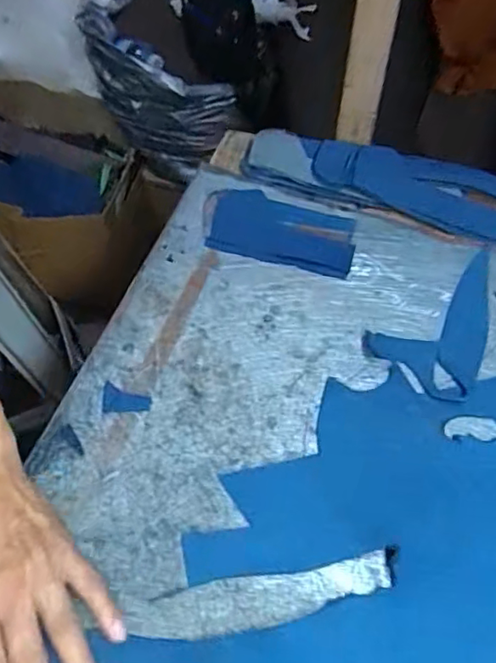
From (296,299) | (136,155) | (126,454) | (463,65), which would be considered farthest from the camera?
(136,155)

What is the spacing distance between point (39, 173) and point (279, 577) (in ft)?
4.929

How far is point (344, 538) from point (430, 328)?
0.198m

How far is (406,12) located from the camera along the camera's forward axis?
121.6 centimetres

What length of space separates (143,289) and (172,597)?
254 mm

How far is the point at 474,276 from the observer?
543 millimetres

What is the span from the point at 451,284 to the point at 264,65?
3.598 feet

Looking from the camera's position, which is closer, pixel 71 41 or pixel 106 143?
pixel 71 41

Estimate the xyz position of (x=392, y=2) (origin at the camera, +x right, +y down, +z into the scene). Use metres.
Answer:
(0.130, -0.295, 0.513)

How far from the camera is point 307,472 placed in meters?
0.442

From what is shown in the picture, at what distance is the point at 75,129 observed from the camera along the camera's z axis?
164.0 centimetres

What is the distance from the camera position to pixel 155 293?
1.726ft

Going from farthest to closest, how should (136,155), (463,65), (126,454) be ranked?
(136,155), (463,65), (126,454)

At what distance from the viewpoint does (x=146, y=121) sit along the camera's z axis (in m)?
1.399

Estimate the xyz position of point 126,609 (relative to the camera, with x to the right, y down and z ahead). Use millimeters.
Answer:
(-78, 179, 390)

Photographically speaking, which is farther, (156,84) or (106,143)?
(106,143)

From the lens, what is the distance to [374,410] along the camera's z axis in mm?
467

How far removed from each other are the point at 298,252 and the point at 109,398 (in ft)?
0.715

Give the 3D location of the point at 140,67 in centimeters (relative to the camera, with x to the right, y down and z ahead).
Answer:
(-23.5, -57.8, 126.9)

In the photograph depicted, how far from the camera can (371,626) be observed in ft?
1.264

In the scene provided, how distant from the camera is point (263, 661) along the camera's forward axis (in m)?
0.376

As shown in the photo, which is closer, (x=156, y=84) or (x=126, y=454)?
(x=126, y=454)

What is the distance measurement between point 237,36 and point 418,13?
421 mm
